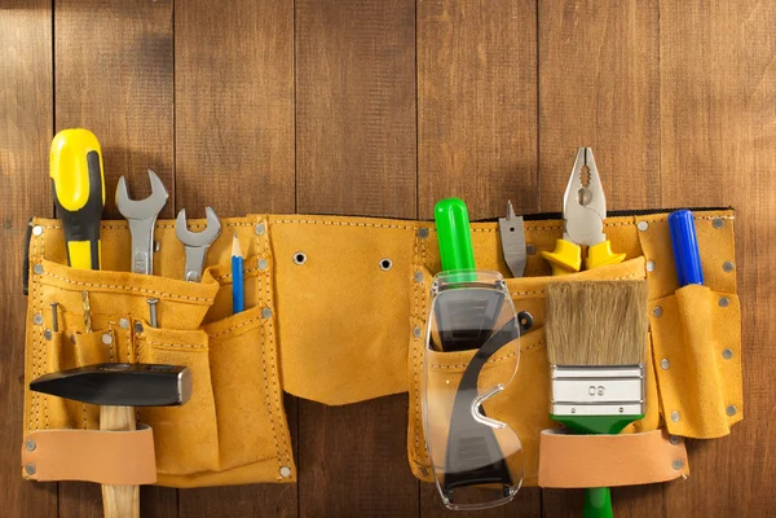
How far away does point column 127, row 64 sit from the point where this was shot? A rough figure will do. roughly 79 cm
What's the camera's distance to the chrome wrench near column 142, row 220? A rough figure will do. roughly 76 cm
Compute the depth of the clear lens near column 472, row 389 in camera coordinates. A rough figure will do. roughly 72 cm
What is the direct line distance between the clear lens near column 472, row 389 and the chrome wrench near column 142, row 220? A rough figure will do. roughly 24 cm
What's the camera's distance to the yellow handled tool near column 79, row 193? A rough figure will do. roughly 74 cm
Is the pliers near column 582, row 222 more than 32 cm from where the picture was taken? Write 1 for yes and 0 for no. 1
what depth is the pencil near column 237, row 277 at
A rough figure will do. roughly 75 cm
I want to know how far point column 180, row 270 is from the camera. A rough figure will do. roughly 77 cm
